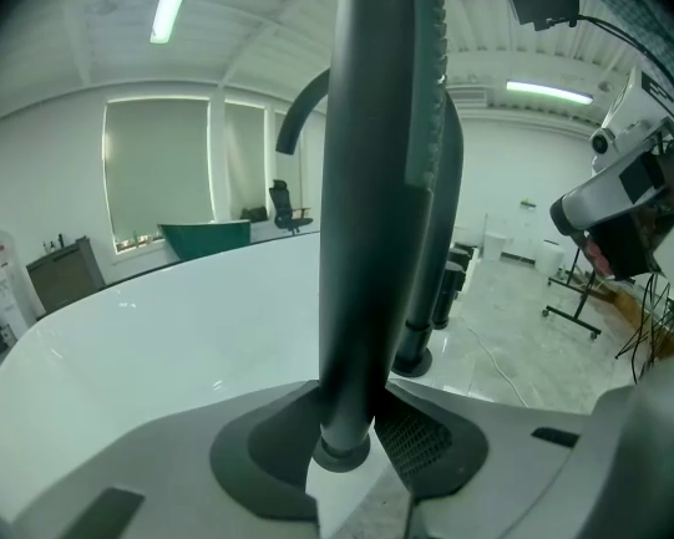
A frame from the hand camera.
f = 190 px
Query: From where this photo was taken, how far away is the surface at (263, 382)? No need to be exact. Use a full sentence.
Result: The surface at (263, 382) has a depth from the camera of 0.6 metres.
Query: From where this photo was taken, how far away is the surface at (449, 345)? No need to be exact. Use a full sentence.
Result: The surface at (449, 345) has a depth from the camera of 0.9 metres.
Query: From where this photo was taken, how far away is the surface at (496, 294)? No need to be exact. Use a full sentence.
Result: The surface at (496, 294) has a depth from the camera of 1.5 metres.
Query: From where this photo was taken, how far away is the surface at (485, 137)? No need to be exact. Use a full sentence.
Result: The surface at (485, 137) has a depth from the camera of 2.6 metres.
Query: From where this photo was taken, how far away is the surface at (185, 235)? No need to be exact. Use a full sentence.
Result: The surface at (185, 235) has a depth from the camera of 1.9 metres.
